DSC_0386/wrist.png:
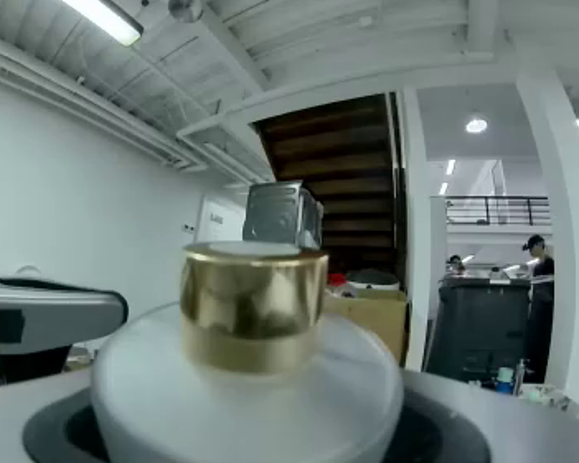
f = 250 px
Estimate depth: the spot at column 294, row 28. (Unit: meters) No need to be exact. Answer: 1.5 m, roughly.
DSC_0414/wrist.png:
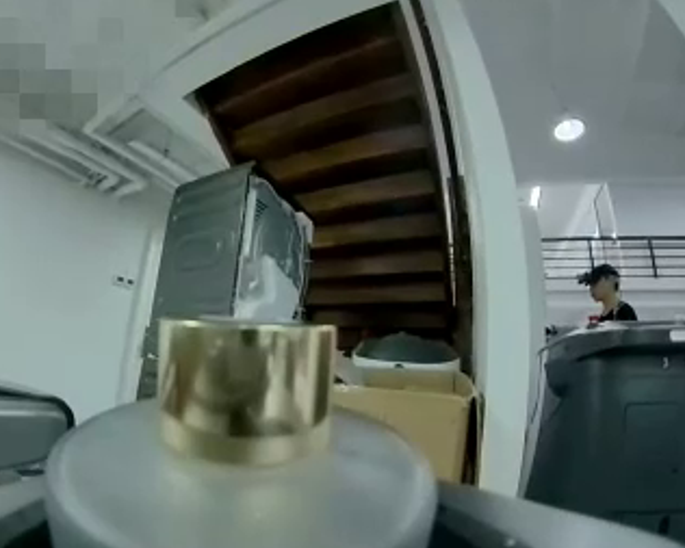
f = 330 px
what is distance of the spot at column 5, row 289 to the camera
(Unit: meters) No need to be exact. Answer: The camera is 1.5 m from the spot at column 5, row 289.
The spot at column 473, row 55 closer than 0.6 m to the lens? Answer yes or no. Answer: No
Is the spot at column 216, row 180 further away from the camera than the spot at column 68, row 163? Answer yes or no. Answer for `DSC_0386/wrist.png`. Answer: Yes
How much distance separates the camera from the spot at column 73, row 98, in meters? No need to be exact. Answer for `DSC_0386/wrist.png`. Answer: Around 1.5 m.
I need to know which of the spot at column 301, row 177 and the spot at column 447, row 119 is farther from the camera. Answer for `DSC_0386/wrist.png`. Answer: The spot at column 447, row 119, by depth.
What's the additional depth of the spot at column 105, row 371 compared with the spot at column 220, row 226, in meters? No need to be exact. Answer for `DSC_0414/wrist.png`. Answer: Around 1.0 m deeper.
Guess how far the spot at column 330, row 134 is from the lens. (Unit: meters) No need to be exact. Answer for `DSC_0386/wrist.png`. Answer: It's roughly 2.4 m from the lens.
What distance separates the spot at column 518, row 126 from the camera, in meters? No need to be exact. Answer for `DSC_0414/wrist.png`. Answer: The spot at column 518, row 126 sits about 3.3 m away.
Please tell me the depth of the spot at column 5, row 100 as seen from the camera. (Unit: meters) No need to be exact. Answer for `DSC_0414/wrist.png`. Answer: 1.3 m from the camera.
